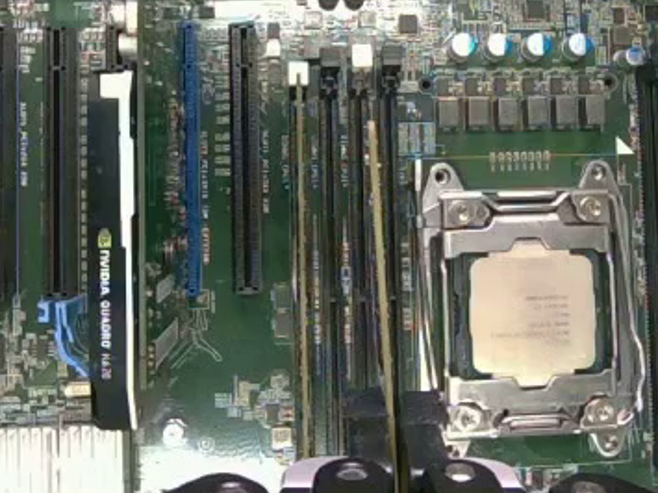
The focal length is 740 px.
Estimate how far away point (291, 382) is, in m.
0.25
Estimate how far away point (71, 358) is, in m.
0.23
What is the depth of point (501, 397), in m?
0.25
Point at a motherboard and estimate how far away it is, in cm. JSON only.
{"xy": [247, 195], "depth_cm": 24.2}
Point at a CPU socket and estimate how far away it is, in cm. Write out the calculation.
Position in the image: (531, 349)
Edge pixels: (529, 190), (532, 435)
Span in pixels = sqrt((532 - 529)^2 + (435 - 190)^2) = 245 px
Real span: about 8.3 cm
Depth = focal length * real span / span in pixels = 740 * 8.3 / 245 = 25.1 cm
